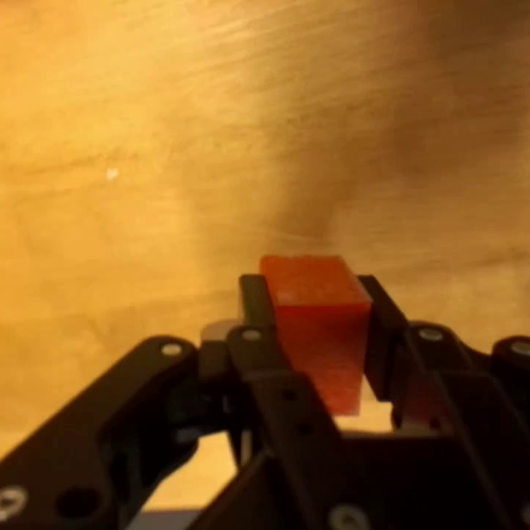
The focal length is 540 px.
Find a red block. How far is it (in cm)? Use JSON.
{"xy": [324, 340], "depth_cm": 14.7}
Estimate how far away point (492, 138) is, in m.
0.21
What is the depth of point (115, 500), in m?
0.08
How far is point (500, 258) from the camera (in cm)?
23.0
